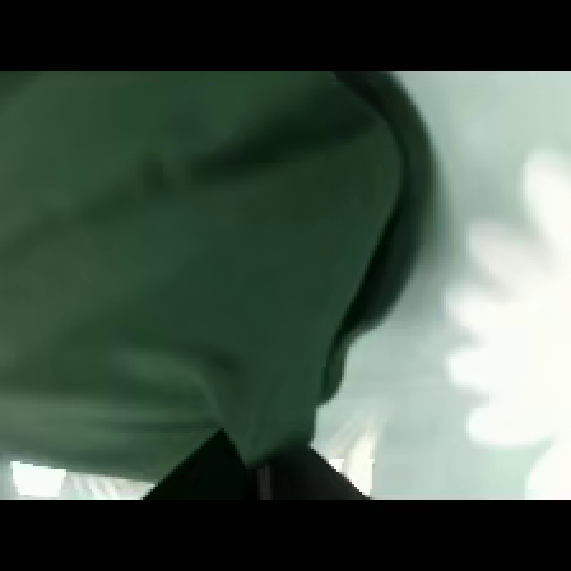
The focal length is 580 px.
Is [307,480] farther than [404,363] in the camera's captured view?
No

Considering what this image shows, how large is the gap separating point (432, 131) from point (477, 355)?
74 millimetres

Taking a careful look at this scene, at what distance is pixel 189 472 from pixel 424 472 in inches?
4.68

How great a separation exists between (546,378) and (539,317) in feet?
0.068

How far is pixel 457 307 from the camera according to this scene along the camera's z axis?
0.190 metres

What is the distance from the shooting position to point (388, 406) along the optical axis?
8.82 inches

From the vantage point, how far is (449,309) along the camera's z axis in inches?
7.55

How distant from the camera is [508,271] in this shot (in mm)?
175

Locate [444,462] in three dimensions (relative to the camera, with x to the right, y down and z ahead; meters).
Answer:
(0.074, 0.055, 0.219)

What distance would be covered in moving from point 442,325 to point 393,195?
0.046m

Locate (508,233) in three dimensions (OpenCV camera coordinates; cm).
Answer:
(7.6, -2.4, 17.0)

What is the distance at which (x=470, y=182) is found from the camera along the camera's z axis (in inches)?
6.73

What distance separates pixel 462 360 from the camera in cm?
19.7

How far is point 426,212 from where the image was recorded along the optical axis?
0.183 meters

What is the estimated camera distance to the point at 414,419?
219 mm

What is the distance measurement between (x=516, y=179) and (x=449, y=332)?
2.15 inches

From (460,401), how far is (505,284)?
4.8 centimetres

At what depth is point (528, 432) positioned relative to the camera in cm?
19.3

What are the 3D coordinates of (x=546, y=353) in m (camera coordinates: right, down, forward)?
(0.091, 0.011, 0.178)
